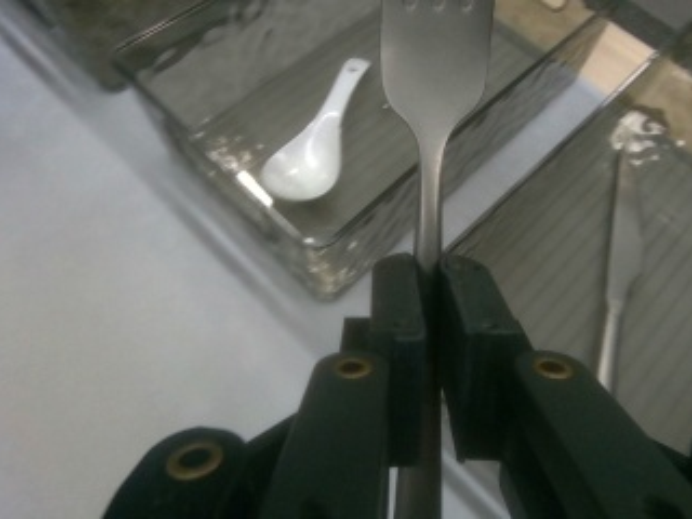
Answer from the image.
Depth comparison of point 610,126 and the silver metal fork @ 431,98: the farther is point 610,126.
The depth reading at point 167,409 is 24cm.
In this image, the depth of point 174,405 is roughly 25cm.
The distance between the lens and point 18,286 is 27cm.
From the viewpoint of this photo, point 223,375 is 25cm away.
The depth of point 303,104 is 32cm.
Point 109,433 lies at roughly 24cm from the camera.
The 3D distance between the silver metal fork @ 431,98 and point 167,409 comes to 21cm.
